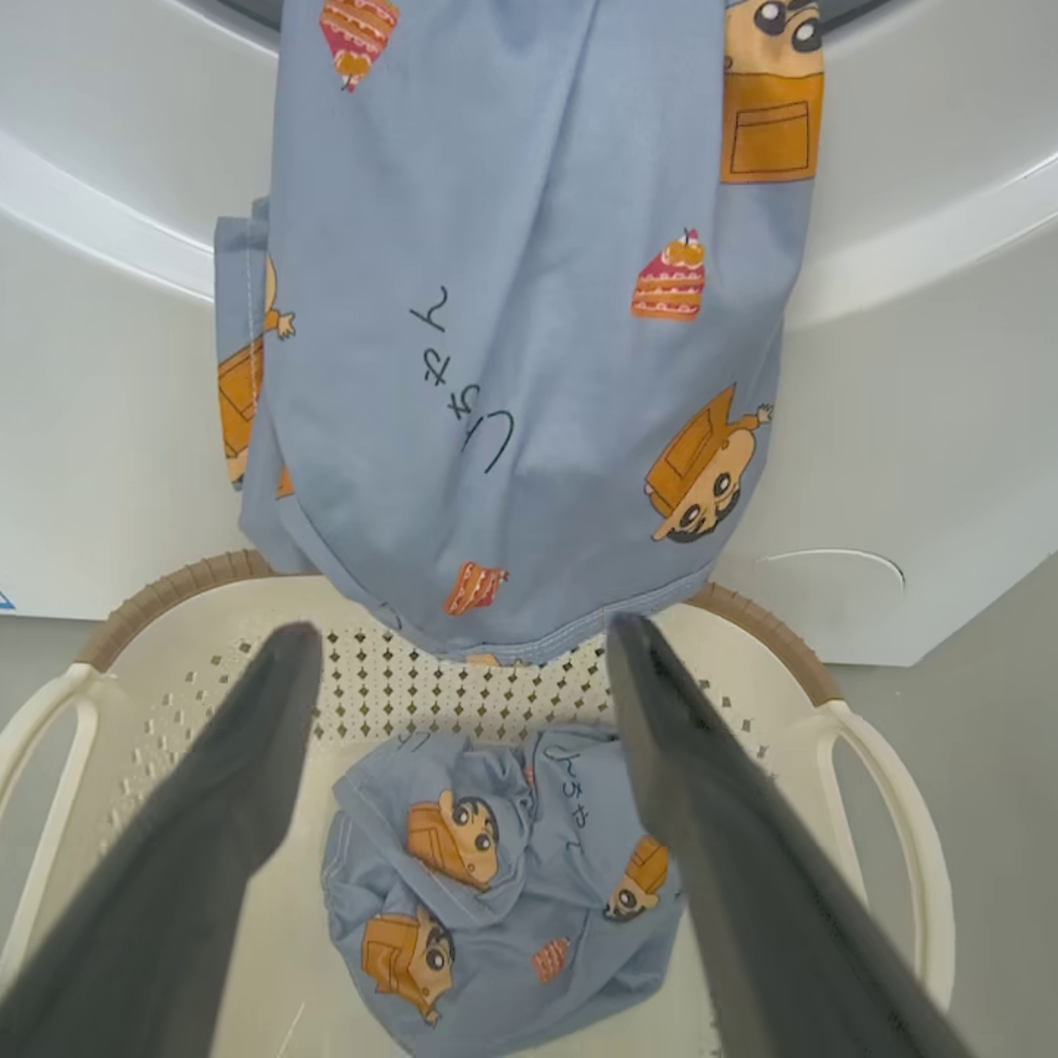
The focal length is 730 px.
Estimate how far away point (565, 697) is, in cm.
35.0
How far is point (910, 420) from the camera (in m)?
0.266
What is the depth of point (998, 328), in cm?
23.1
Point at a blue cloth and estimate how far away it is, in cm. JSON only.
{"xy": [509, 284], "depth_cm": 18.0}
